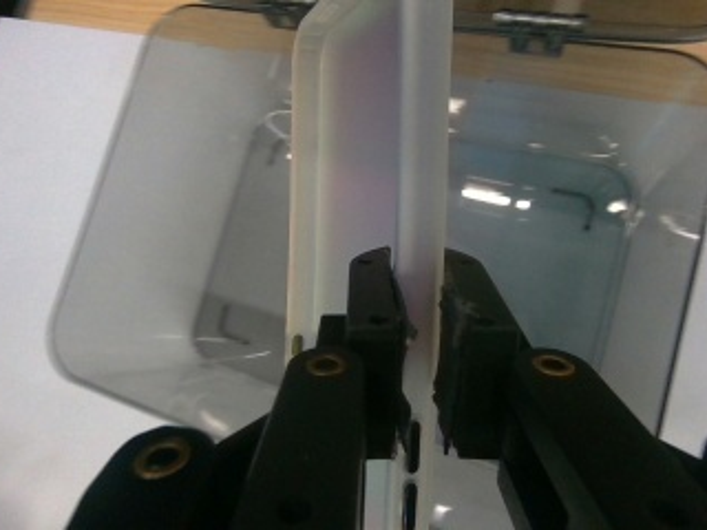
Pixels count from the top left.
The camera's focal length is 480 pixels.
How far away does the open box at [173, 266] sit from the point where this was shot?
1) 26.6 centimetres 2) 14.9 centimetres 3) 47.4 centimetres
1

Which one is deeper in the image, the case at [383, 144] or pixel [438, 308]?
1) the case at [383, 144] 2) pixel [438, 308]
1

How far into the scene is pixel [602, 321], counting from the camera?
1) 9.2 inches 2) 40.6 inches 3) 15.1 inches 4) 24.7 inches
1

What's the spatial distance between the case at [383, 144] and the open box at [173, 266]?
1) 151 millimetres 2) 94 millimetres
1

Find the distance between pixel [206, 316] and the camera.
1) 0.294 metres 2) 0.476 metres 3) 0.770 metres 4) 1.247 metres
1

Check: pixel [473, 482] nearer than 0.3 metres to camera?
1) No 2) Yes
2

